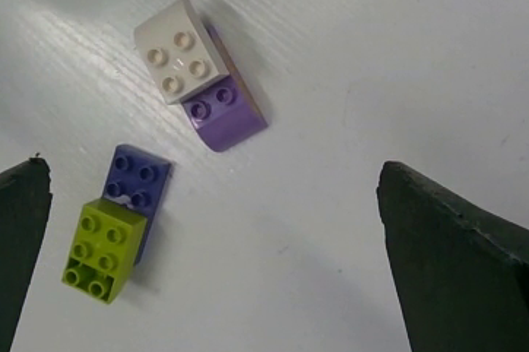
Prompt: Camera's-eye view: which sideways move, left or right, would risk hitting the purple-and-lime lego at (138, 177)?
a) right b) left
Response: b

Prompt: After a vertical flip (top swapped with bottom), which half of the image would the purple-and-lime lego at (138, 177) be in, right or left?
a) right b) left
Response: b

